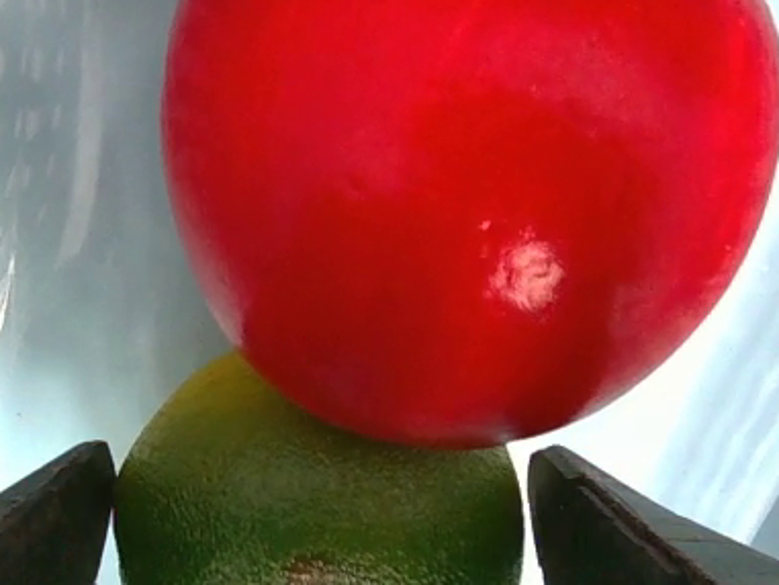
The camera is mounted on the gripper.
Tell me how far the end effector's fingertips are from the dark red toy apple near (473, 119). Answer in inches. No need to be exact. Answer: 3 inches
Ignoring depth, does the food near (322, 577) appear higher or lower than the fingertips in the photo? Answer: Lower
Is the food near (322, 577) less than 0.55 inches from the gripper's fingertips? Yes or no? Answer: No
